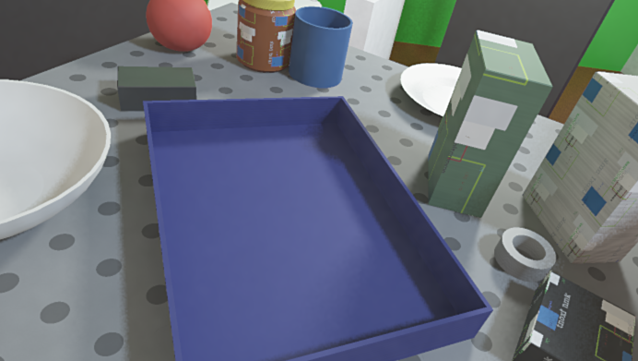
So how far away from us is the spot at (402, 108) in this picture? 611 mm
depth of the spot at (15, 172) 401 mm
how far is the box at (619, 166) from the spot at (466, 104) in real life 142 mm
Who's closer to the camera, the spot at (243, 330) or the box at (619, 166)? The spot at (243, 330)
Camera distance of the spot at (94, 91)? 523 mm
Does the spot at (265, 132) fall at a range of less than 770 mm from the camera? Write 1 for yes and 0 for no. 1
